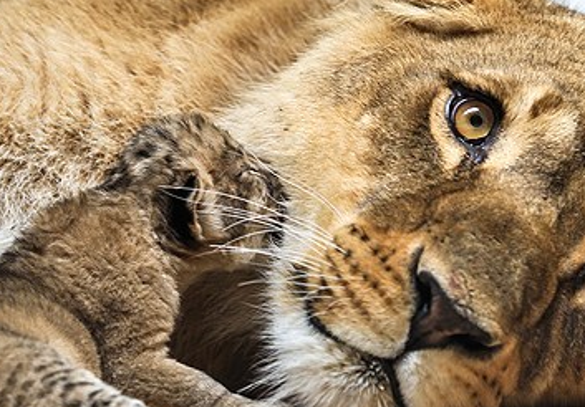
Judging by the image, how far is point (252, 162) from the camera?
9.62 feet

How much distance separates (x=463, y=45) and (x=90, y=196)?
0.84 m

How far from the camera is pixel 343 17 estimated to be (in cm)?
333

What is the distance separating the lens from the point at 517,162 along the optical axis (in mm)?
2734

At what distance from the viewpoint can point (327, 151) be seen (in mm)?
2922

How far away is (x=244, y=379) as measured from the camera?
307 centimetres

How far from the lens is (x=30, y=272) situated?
264 cm

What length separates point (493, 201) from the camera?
264 centimetres

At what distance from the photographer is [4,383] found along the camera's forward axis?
229 cm

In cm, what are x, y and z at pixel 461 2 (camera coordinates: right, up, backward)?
(36, 43, -319)

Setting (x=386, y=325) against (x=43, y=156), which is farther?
(x=43, y=156)

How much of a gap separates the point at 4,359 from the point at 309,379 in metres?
0.52

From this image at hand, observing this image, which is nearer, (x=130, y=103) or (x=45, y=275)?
(x=45, y=275)

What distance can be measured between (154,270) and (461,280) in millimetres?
578

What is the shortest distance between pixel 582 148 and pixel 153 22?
41.8 inches

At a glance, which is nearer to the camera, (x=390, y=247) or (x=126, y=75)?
(x=390, y=247)

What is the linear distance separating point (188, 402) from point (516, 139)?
2.54 feet

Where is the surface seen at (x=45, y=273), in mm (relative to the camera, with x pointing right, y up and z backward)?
(-425, -121, -2628)

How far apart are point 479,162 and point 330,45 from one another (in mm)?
629

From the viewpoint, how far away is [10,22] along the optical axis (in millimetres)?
3286

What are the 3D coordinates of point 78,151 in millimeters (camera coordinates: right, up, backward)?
(-442, 108, -3153)
